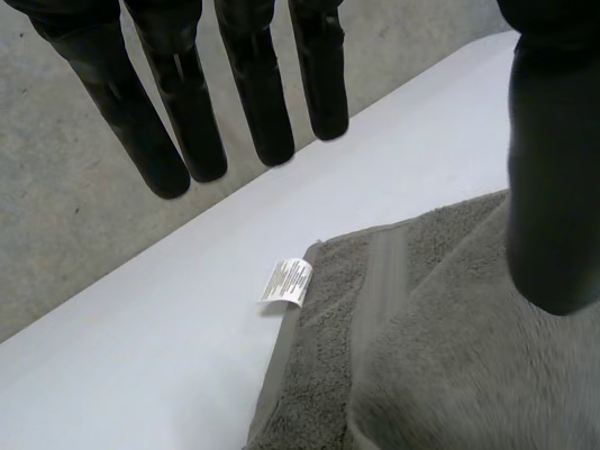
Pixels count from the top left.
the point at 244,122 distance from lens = 73.5 cm
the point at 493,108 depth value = 54.3 cm
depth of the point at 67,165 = 61.8 cm
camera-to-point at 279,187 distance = 65.2 cm
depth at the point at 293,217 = 52.5 cm
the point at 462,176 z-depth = 42.5 cm
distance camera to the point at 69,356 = 47.1 cm
